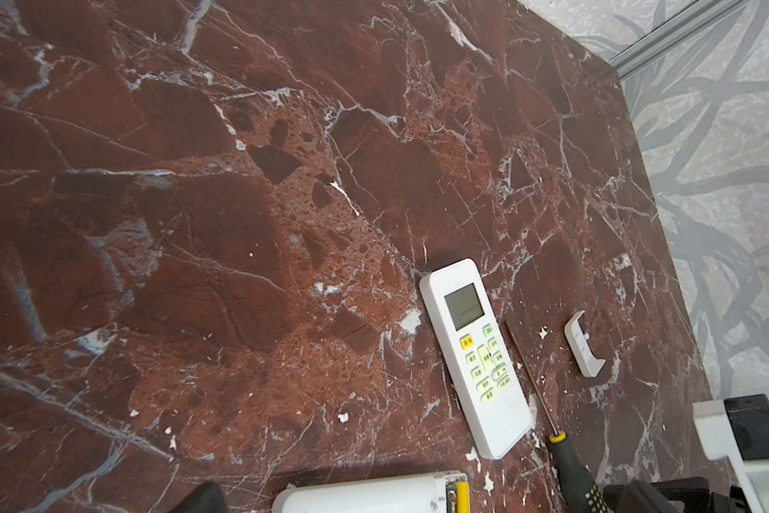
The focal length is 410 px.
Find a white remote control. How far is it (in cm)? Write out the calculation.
Location: (481, 369)
Edge pixels: (444, 268), (510, 447)
Size in the image = sqrt((510 - 444)**2 + (447 - 268)**2) = 191 px
Actual size ~ 13.0 cm
Distance = focal length * actual size / size in the image = 410 * 13.0 / 191 = 27.9 cm
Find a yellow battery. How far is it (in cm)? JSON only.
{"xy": [464, 491], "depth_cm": 26.7}
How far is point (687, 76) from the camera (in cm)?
69.4
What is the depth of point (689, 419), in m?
0.551
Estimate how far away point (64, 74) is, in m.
0.193
